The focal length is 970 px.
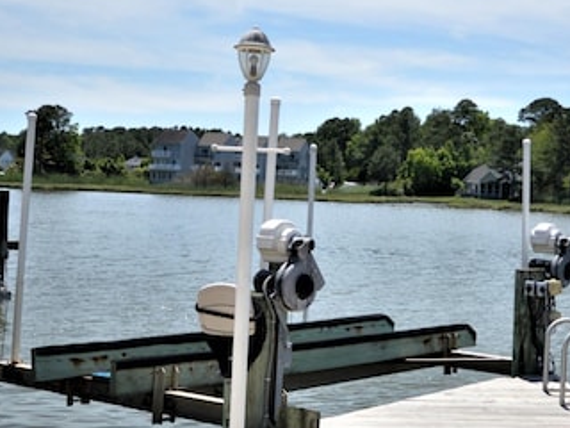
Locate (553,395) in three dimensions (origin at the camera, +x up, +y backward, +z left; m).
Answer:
(-1.77, -9.28, -2.61)

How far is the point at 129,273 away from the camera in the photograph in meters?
31.3

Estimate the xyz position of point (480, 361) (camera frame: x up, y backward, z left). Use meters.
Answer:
(-1.70, -11.08, -2.25)

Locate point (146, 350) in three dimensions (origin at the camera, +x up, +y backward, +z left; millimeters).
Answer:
(-1443, -10505, 1446)

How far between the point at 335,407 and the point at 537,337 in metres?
3.20

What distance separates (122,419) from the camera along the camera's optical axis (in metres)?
11.4

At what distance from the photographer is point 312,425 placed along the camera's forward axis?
6857 mm

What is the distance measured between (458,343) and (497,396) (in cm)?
237

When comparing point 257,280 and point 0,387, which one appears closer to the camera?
point 257,280

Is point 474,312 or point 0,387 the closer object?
point 0,387

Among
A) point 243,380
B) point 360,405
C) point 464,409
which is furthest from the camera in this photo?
point 360,405

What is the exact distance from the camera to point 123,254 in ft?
127

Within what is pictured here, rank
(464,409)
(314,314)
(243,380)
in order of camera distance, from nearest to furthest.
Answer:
(243,380), (464,409), (314,314)

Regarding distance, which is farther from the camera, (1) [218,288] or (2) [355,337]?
(2) [355,337]

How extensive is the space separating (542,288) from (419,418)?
8.00 feet

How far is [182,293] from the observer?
2655 centimetres

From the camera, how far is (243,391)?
608 cm

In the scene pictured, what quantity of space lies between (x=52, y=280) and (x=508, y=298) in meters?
13.0

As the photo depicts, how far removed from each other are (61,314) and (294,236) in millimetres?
15665

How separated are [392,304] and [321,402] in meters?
13.5

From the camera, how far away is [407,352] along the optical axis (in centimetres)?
1099

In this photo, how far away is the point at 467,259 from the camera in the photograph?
42.3m

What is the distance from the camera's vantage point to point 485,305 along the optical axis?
2577cm
